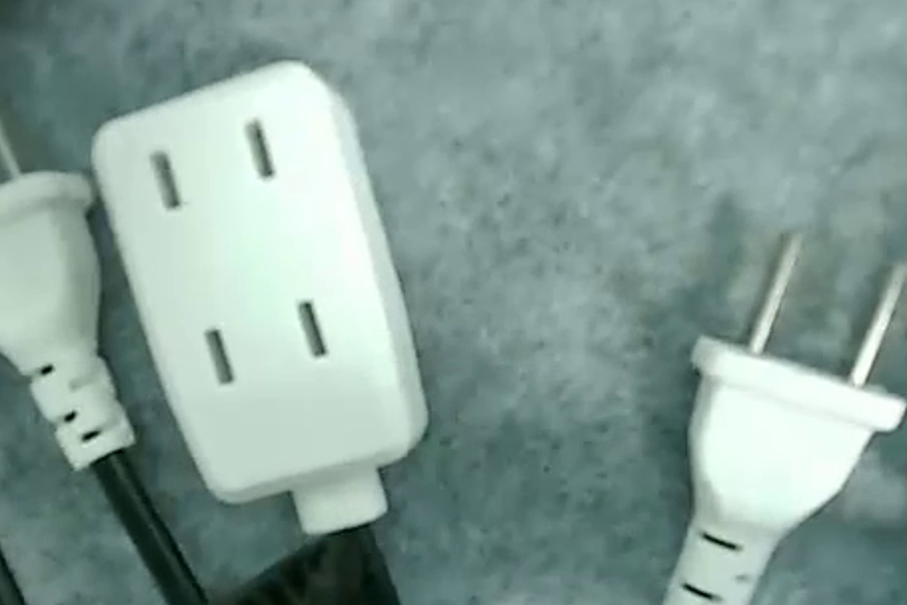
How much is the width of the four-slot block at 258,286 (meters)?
My estimate is 0.031 meters.

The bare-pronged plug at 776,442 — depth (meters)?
It's about 0.109 meters away.

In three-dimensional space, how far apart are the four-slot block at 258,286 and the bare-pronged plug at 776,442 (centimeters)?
About 6.5 centimeters apart.

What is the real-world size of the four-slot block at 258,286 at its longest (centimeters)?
Best guess, 5.7 centimeters.

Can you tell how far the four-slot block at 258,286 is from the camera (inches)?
Roughly 4.2 inches from the viewpoint.

